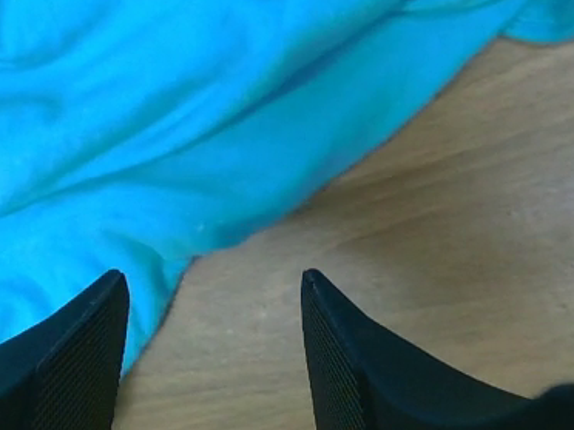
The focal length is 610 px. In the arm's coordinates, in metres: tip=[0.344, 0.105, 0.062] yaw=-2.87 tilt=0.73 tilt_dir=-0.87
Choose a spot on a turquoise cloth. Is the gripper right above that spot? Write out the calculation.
Turquoise cloth: pixel (43, 59)
Where the gripper would land: (268, 235)
Offset right in the picture ~ -0.071 m
Offset up in the picture ~ 0.056 m
Picture right, in the arm's axes = (cos(yaw), sin(yaw)) = (cos(-2.87), sin(-2.87)) = (-0.963, -0.268)
Picture up, in the arm's axes = (-sin(yaw), cos(yaw)) = (0.268, -0.963)
Move = offset right * picture right + offset up * picture up = -0.071 * (-0.963, -0.268) + 0.056 * (0.268, -0.963) = (0.083, -0.035) m
New position = tip + move = (0.344, 0.105) + (0.083, -0.035) = (0.427, 0.070) m
Distance to move = sqrt(0.083**2 + (-0.035)**2) = 0.090 m
Lined up (within 0.02 m)? 0.090 >= 0.02, so no
